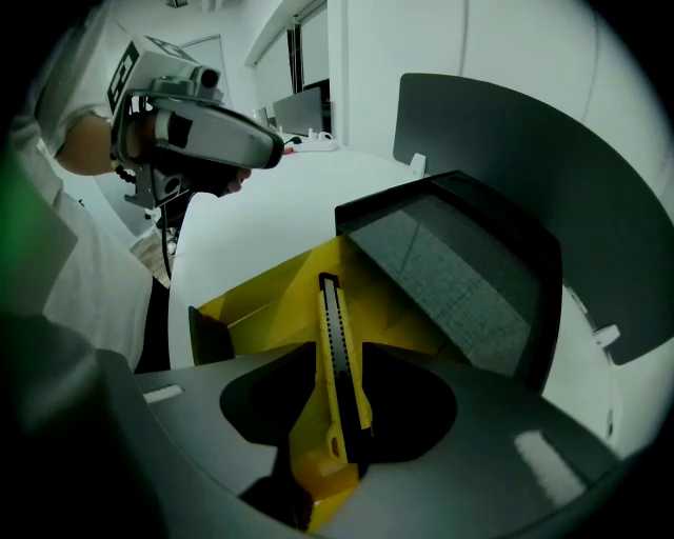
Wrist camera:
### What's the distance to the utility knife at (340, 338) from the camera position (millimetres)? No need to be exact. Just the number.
129

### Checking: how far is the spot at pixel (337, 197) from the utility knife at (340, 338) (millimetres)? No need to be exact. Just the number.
253

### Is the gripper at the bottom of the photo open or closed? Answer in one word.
Open

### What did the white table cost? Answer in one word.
Unknown

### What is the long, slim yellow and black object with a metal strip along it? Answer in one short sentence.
It looks like a utility knife.

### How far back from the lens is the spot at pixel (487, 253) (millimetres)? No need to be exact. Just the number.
123

